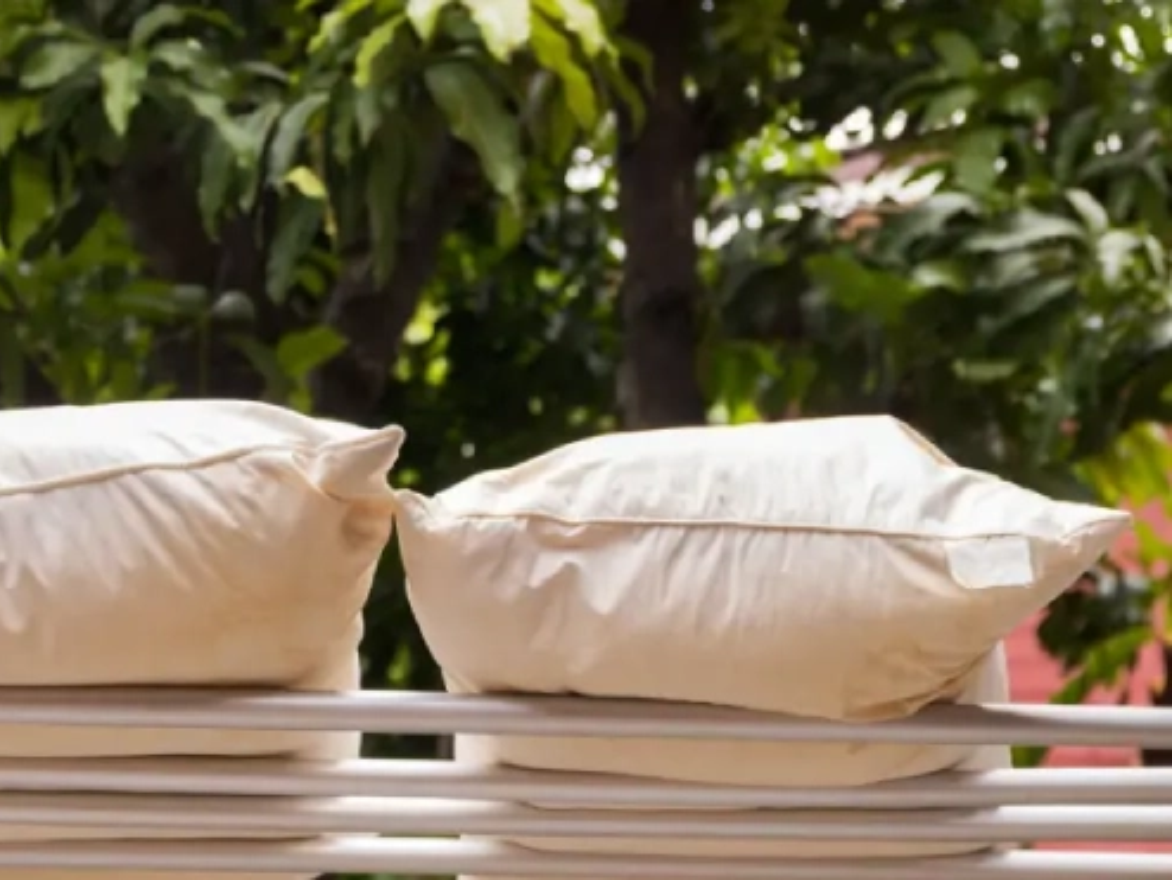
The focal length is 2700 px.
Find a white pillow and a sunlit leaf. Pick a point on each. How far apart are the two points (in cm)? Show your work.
White pillow: at (60, 558), depth ≈ 218.1 cm
Sunlit leaf: at (480, 122), depth ≈ 270.7 cm
Difference in the image plane ≈ 54.7 cm
Depth difference = 270.7 - 218.1 = 52.6 cm
Distance = sqrt(difference in the image plane^2 + depth difference^2) = sqrt(54.7^2 + 52.6^2) = 75.9 cm
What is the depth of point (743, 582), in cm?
218.2
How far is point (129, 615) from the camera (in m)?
2.18
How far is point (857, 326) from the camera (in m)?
3.08
